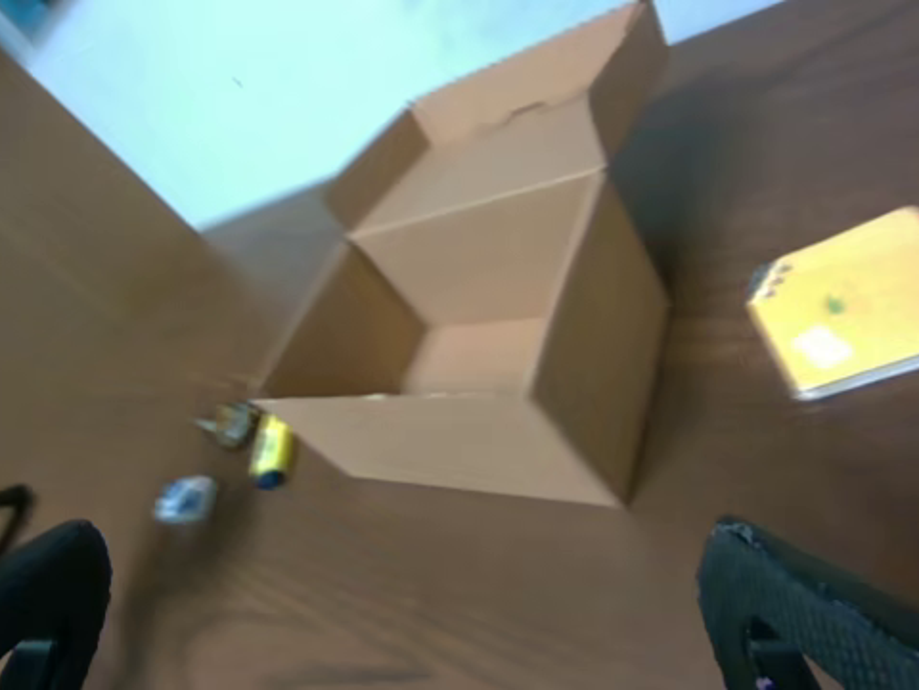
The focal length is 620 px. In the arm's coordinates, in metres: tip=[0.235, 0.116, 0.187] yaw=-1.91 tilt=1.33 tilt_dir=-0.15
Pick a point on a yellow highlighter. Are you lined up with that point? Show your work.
Yellow highlighter: at (261, 470)
Going straight down, the gripper lands: below the picture
Offset right in the picture ≈ -0.245 m
Offset up in the picture ≈ 0.225 m
Picture right, in the arm's axes = (cos(yaw), sin(yaw)) = (cos(-1.91), sin(-1.91)) = (-0.333, -0.943)
Picture up, in the arm's axes = (-sin(yaw), cos(yaw)) = (0.943, -0.333)
Move = offset right × picture right + offset up × picture up = -0.245 × (-0.333, -0.943) + 0.225 × (0.943, -0.333) = (0.294, 0.156) m
Target = tip + move = (0.235, 0.116) + (0.294, 0.156) = (0.529, 0.272) m
Length of the move = √(0.294² + 0.156²) = 0.333 m
Lined up (within 0.02 m)? 0.333 ≥ 0.02, so no
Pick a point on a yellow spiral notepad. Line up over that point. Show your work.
Yellow spiral notepad: at (879, 303)
Going straight down, the gripper lands: below the picture
Offset right in the picture ≈ 0.125 m
Offset up in the picture ≈ 0.167 m
Picture right, in the arm's axes = (cos(yaw), sin(yaw)) = (cos(-1.91), sin(-1.91)) = (-0.333, -0.943)
Picture up, in the arm's axes = (-sin(yaw), cos(yaw)) = (0.943, -0.333)
Move = offset right × picture right + offset up × picture up = 0.125 × (-0.333, -0.943) + 0.167 × (0.943, -0.333) = (0.116, -0.173) m
Target = tip + move = (0.235, 0.116) + (0.116, -0.173) = (0.351, -0.057) m
Length of the move = √(0.116² + (-0.173)²) = 0.208 m
Lined up before the move (within 0.02 m)? 0.208 ≥ 0.02, so no
